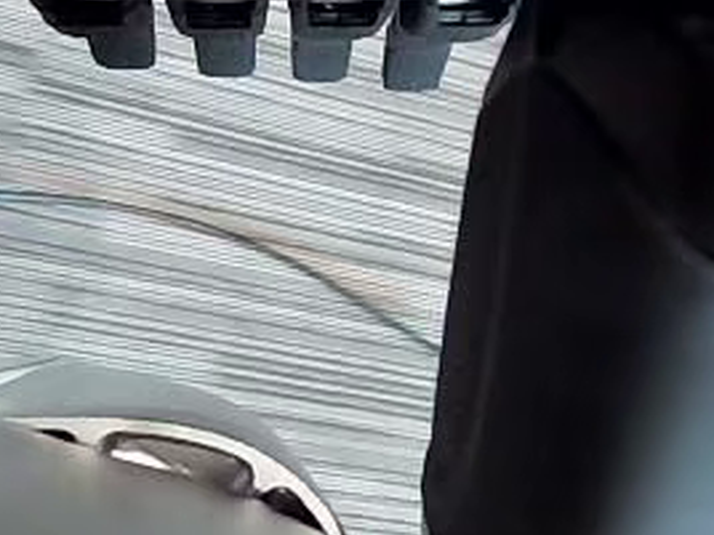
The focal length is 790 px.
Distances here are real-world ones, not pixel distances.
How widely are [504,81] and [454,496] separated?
0.03m

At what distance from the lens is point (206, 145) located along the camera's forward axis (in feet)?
2.20

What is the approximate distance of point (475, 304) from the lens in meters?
0.06

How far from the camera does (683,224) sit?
0.145 feet

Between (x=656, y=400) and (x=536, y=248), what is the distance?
0.01 meters

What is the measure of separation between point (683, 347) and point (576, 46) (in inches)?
0.75

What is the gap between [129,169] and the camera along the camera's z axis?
0.65 metres

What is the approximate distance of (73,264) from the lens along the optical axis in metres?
0.63

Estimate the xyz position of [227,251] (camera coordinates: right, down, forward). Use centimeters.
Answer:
(-11.3, -1.4, 68.3)

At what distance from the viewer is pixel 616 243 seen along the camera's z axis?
0.05 metres

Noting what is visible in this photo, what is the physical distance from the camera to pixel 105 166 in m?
0.64

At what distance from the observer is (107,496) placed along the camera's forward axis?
0.13m

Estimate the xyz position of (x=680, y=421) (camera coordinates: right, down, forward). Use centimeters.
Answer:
(1.8, 0.8, 4.8)

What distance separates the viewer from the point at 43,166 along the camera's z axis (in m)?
0.62

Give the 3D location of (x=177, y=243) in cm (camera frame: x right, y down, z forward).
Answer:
(-15.4, -2.0, 66.5)

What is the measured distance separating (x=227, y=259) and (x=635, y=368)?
64.9 cm

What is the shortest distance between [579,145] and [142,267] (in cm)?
63.5

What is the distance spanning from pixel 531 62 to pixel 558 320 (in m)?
0.02
